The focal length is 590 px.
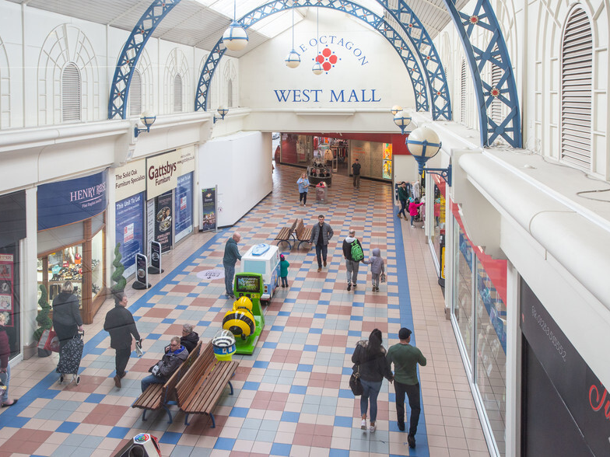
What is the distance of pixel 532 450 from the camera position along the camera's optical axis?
5.34 meters

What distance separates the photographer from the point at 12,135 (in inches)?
320

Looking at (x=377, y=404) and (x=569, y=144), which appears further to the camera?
(x=377, y=404)

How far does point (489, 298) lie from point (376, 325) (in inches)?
157

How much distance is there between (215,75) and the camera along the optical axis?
20.7m

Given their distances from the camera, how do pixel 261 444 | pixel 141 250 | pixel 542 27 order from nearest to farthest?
pixel 542 27 < pixel 261 444 < pixel 141 250

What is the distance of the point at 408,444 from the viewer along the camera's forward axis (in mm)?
7059

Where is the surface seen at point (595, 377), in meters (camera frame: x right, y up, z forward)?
(1.68, -0.86, 3.45)

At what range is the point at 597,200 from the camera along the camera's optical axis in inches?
127

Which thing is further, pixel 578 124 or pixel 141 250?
pixel 141 250

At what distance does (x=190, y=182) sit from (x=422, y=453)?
13202mm

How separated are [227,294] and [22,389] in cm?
492

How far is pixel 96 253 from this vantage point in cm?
1184

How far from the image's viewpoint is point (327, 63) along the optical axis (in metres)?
23.9

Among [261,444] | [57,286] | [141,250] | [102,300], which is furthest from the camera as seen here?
[141,250]

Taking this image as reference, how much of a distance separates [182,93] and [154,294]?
23.6 feet

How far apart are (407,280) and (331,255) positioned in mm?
2907

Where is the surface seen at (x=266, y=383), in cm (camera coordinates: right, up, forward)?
(-56, -227, 866)

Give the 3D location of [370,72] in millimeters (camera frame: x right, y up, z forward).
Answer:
(2640, 6270, 23834)

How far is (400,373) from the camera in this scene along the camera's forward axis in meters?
7.08

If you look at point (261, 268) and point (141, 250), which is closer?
point (261, 268)

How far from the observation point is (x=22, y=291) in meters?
9.18

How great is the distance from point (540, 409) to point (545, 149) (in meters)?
2.30
